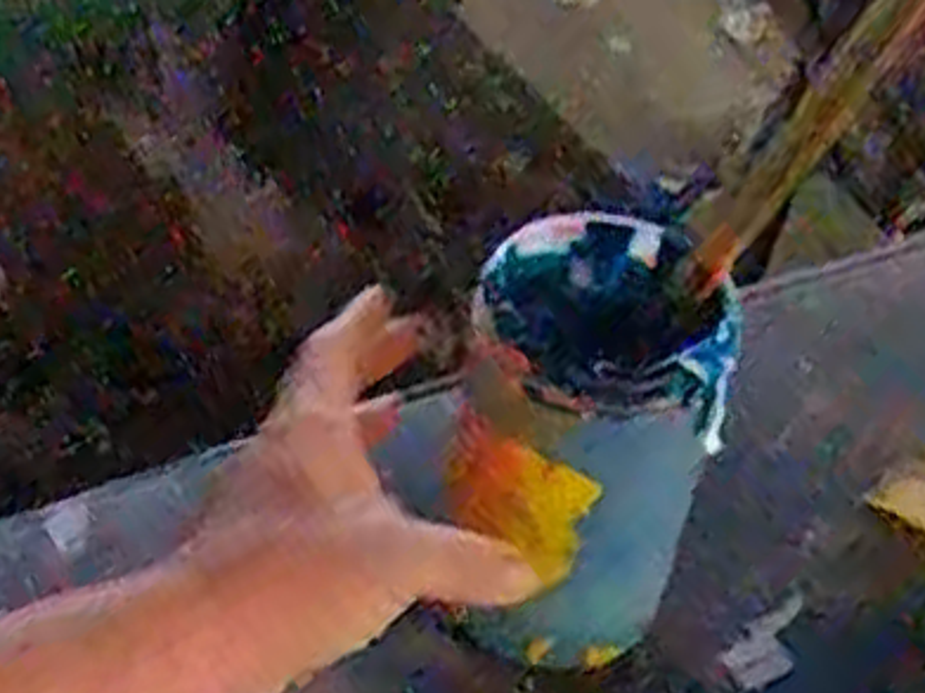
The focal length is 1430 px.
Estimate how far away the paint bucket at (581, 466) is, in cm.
56.9
